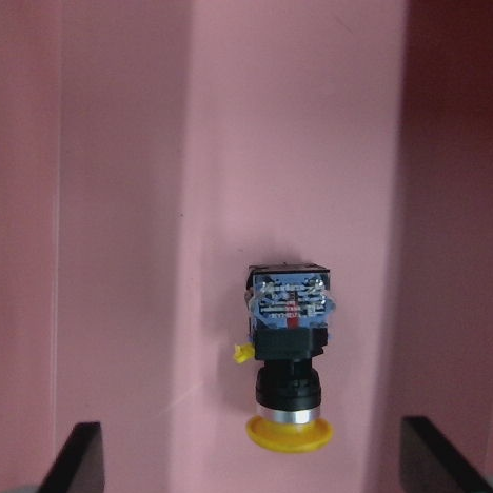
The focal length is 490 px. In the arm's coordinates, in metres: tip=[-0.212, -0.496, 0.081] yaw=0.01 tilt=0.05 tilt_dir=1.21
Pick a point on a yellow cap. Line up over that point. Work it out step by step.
Yellow cap: at (286, 437)
Going straight down, the gripper lands at: (235, 363)
Gap right in the picture ≈ 0.019 m
Gap up in the picture ≈ -0.023 m
Picture right, in the arm's axes = (cos(yaw), sin(yaw)) = (cos(0.01), sin(0.01)) = (1.000, 0.010)
Picture up, in the arm's axes = (-sin(yaw), cos(yaw)) = (-0.010, 1.000)
Move = gap right * picture right + gap up * picture up = 0.019 * (1.000, 0.010) + (-0.023) * (-0.010, 1.000) = (0.019, -0.023) m
Goal = tip + move = (-0.212, -0.496) + (0.019, -0.023) = (-0.193, -0.519) m
Length of the move = sqrt(0.019^2 + (-0.023)^2) = 0.030 m
Lined up before the move (within 0.02 m)? 0.030 >= 0.02, so no
